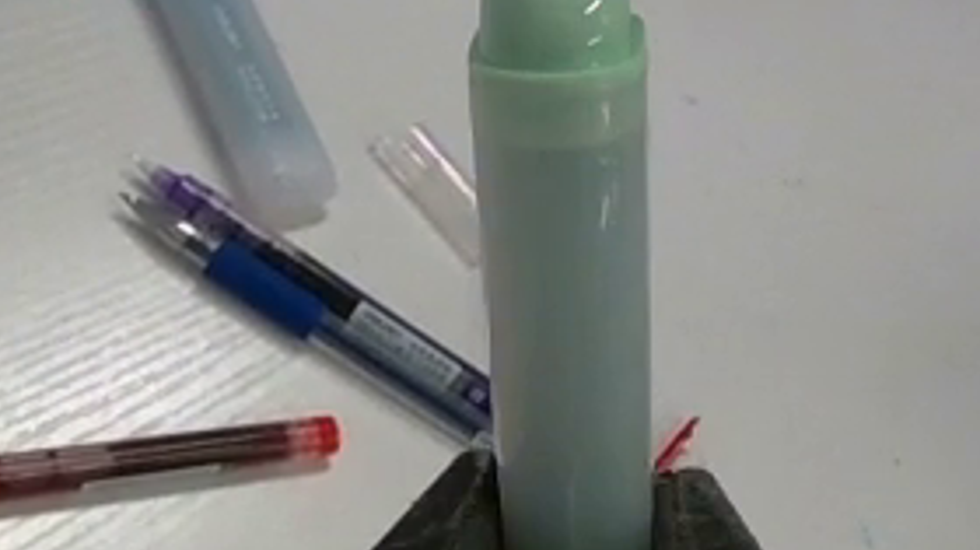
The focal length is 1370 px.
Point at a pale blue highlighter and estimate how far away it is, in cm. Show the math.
Pixel: (246, 92)
Endpoints: (186, 72), (268, 34)
Span in the image = sqrt((268 - 186)**2 + (72 - 34)**2) = 90 px
Real span ~ 2.3 cm
Distance from the camera = focal length * real span / span in the image = 1370 * 2.3 / 90 = 35.0 cm
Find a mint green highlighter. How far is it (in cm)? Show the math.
Pixel: (554, 64)
Endpoints: (483, 267), (644, 265)
Span in the image = sqrt((644 - 483)**2 + (267 - 265)**2) = 161 px
Real span ~ 1.3 cm
Distance from the camera = focal length * real span / span in the image = 1370 * 1.3 / 161 = 11.1 cm
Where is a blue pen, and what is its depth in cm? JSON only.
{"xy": [400, 362], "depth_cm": 33.5}
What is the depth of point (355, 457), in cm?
32.3
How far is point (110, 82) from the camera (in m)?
0.34
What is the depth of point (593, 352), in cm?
11.4
